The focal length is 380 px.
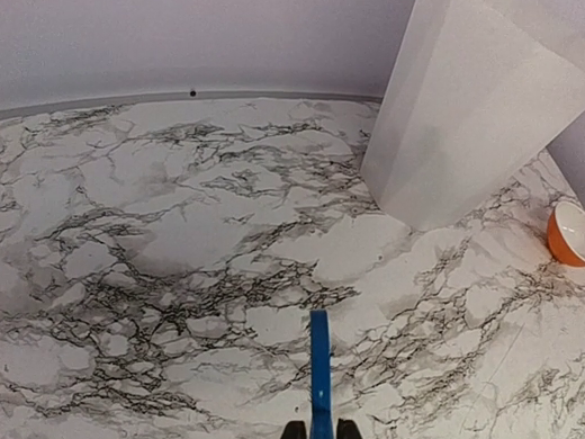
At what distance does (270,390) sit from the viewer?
328 millimetres

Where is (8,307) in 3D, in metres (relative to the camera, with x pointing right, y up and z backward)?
(-0.293, -0.085, -0.309)

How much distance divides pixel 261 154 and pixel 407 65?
0.720 feet

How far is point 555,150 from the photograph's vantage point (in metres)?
0.738

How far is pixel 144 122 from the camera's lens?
1.572 ft

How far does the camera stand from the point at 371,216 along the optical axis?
468 millimetres

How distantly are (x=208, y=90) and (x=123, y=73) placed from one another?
13.6 cm

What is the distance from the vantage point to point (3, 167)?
39.5 centimetres

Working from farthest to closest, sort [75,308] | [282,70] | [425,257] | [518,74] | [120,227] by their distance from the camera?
[282,70], [425,257], [120,227], [75,308], [518,74]

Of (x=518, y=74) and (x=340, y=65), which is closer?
(x=518, y=74)

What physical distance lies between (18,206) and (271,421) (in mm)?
369

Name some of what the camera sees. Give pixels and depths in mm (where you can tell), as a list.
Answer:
- bowl (573, 233)
- bin (479, 96): 268 mm
- brush (317, 384)

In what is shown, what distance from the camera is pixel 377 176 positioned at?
46.2cm

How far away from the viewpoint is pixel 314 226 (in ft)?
1.444

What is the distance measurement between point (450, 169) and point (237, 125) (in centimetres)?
28.9

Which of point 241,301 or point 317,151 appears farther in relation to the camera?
point 317,151

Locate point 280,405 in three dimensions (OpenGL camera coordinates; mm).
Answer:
(-13, -170, -320)

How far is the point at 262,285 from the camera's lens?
1.268 ft
